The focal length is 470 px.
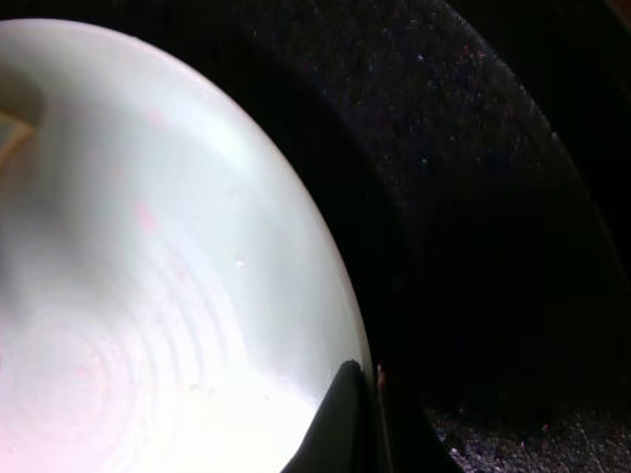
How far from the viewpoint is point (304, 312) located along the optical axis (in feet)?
0.367

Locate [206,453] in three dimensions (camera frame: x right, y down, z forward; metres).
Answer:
(-0.027, 0.054, 0.119)

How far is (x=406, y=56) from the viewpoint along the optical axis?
0.349ft

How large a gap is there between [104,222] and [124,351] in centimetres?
3.4

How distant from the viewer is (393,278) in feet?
0.355

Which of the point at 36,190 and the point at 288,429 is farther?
the point at 36,190

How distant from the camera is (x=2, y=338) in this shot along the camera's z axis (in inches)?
5.49

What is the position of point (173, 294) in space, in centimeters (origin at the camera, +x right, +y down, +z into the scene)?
(-3.6, 1.5, 12.3)

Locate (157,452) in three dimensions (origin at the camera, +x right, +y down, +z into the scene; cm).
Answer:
(-4.0, 5.5, 12.4)

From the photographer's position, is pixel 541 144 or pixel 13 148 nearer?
pixel 541 144

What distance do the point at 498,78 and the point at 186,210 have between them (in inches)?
3.21

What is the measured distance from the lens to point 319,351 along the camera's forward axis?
0.361 ft

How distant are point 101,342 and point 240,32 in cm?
8.9

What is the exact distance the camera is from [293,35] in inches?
4.55

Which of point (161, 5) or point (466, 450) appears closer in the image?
point (466, 450)

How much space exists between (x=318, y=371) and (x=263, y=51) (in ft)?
0.263

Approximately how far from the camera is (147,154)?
12.4 centimetres

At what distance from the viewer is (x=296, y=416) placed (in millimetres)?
113

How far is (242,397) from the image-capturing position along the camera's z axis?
0.386 ft

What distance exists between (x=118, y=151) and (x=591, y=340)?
0.123 metres

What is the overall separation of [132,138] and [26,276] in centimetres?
5.1
